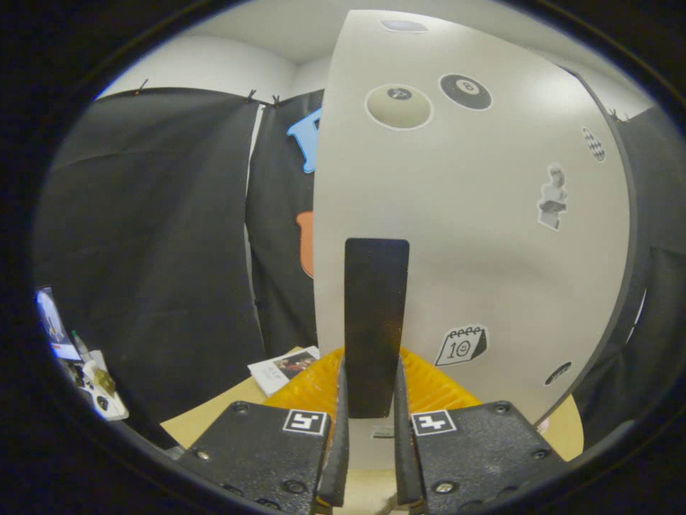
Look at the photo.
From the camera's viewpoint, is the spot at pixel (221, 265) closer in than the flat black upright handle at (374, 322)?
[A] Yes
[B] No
[B] No
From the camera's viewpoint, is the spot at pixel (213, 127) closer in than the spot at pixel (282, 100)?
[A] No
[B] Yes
[B] Yes
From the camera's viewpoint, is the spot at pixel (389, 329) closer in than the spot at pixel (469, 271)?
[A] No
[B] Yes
[B] Yes
